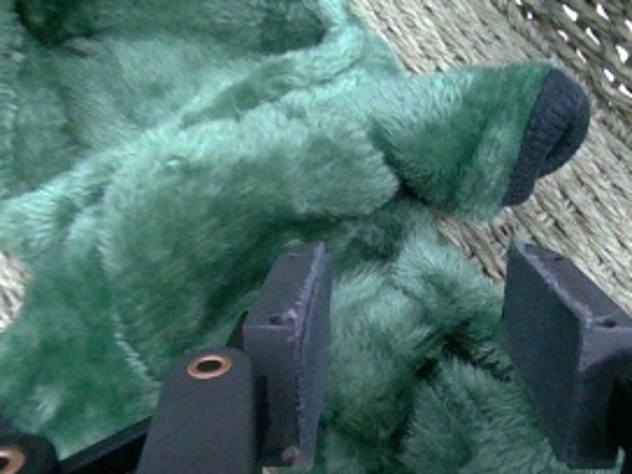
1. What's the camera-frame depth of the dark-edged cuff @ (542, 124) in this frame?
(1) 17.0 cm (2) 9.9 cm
2
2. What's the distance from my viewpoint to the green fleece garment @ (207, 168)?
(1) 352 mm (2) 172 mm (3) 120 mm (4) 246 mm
3
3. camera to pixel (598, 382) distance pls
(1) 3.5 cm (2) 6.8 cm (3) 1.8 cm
2
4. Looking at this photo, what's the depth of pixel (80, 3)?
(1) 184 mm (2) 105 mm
1
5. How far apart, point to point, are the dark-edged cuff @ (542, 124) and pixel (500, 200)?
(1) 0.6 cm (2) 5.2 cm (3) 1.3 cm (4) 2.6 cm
4
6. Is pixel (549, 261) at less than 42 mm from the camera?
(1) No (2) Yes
1
